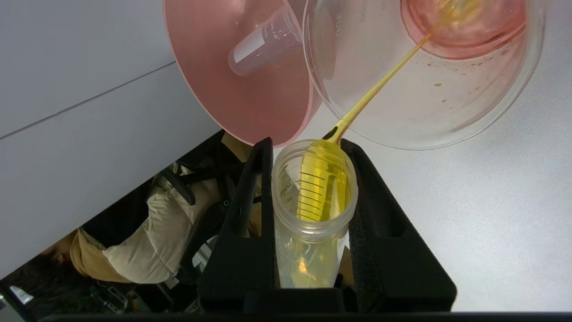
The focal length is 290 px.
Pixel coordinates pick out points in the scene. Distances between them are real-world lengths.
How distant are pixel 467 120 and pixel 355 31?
0.477ft

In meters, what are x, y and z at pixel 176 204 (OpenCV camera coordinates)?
(-0.369, 0.159, 0.997)

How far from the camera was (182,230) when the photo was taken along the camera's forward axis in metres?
1.01

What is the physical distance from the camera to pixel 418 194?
269 millimetres

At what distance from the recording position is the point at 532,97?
17.2cm

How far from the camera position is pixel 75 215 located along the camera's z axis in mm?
546

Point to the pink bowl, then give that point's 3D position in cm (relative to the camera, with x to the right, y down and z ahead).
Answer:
[250, 89], at (-3.2, -6.9, 28.5)

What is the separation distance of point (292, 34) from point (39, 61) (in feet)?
0.77

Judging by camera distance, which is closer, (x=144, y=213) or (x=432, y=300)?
(x=432, y=300)

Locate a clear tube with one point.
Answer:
(268, 42)

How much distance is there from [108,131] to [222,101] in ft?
0.81

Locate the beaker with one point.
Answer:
(424, 89)

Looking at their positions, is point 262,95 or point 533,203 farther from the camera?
point 262,95

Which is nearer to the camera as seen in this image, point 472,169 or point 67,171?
point 472,169

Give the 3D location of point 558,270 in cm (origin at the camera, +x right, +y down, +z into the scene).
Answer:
(21.2, 8.6, 22.0)

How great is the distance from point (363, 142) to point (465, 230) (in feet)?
0.39

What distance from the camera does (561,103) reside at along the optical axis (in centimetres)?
16.5

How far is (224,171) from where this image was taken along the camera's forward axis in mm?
1070

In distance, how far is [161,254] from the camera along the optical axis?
3.231ft

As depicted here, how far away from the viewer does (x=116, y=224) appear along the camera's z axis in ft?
3.17
